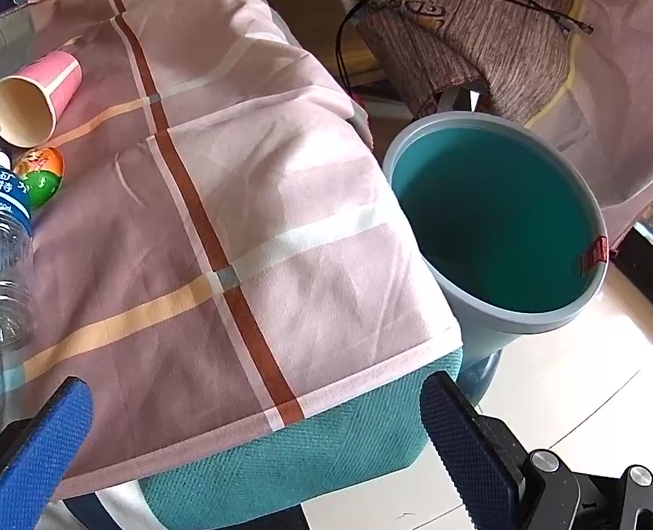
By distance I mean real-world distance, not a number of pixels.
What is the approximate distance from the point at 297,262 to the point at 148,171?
0.396 ft

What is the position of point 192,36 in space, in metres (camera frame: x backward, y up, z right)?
(-0.323, 0.221, -0.120)

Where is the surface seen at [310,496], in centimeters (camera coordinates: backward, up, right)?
(-18.5, -12.1, -0.4)

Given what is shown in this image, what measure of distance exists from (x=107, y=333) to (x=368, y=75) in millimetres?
836

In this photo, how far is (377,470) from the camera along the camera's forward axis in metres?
0.187

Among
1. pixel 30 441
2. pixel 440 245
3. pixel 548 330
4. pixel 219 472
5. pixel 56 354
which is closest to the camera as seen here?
pixel 30 441

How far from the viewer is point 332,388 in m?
0.182

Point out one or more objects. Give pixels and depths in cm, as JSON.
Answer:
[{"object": "teal bin", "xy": [496, 219], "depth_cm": 47.3}, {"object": "pink paper cup", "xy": [35, 99], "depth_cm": 25.2}, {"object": "green egg toy", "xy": [41, 171], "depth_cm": 24.2}]

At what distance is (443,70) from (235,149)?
30.0 centimetres

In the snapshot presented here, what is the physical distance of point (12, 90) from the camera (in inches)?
9.16

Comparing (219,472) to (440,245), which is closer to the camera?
(219,472)

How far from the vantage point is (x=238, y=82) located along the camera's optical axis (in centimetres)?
29.2

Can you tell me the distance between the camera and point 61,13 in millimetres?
408

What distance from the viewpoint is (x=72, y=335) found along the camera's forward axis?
193 mm

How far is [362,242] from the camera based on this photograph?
0.730ft

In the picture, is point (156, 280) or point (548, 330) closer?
point (156, 280)

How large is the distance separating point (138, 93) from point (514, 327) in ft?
1.196

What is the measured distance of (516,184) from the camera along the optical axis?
1.384 feet
